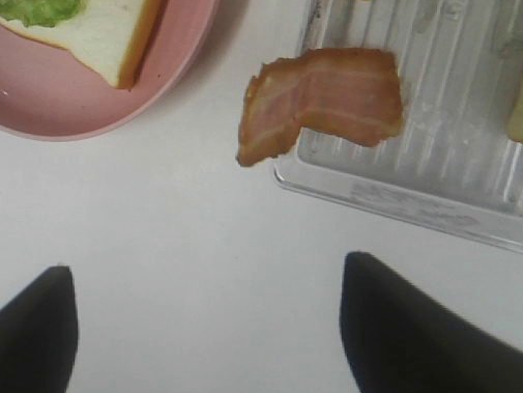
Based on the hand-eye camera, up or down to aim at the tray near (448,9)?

Up.

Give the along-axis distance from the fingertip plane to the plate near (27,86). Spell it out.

Twenty-two centimetres.

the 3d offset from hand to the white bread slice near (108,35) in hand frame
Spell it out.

Five centimetres to the left, then three centimetres up, then nineteen centimetres forward.

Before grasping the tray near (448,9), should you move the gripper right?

Yes.

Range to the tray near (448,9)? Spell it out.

Twenty-six centimetres.

